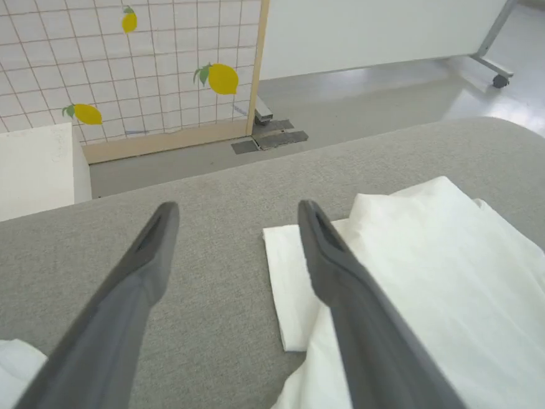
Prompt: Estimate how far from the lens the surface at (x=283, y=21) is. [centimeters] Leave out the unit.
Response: 91

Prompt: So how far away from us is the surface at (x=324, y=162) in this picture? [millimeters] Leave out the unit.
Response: 374

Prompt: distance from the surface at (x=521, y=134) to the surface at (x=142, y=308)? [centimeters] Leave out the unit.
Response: 61

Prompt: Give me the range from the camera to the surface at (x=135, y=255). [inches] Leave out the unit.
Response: 3

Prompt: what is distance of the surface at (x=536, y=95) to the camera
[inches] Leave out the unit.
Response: 56

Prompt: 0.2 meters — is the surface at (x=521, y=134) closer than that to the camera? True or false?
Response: False.

